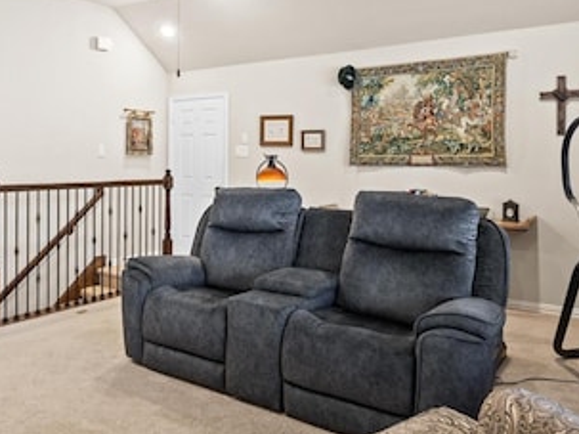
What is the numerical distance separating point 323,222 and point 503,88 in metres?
2.64

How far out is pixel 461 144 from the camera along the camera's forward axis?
5.49m

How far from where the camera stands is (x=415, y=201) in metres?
3.06

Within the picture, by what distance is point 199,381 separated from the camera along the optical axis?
3.21 meters

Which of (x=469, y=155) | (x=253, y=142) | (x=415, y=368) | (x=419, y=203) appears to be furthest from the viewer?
(x=253, y=142)

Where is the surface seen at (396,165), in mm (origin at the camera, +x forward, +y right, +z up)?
(5859, 989, 515)

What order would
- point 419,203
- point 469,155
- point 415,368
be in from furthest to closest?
point 469,155
point 419,203
point 415,368

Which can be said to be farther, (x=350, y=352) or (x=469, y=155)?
(x=469, y=155)

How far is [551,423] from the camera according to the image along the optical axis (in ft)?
5.55

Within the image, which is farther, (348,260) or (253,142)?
(253,142)

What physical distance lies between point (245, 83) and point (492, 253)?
170 inches

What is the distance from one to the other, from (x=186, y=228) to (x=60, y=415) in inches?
177

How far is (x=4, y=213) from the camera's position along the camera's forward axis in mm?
4990

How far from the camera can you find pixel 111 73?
6.22 meters

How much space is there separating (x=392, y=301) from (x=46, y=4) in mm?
4481

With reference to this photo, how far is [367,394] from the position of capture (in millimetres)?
2683

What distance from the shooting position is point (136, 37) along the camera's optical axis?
6.54 m

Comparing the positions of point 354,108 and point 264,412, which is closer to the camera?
point 264,412

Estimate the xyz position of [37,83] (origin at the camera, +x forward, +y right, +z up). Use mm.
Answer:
(5347, -2458, 1300)

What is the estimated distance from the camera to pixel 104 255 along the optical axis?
5998 millimetres

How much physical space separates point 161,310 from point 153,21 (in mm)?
4090

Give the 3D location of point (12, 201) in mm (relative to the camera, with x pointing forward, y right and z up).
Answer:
(5108, -2547, 132)

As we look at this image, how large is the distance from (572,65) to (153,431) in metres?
4.29
